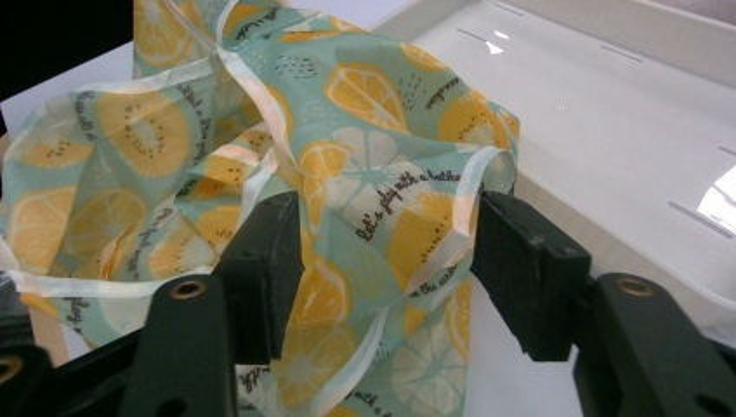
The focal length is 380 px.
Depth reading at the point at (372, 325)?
Depth: 13.8 cm.
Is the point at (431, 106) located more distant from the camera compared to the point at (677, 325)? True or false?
True.
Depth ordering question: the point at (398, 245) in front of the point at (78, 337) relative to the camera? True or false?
True.
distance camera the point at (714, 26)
It's about 27.7 cm away.
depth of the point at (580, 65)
Around 31.9 cm.
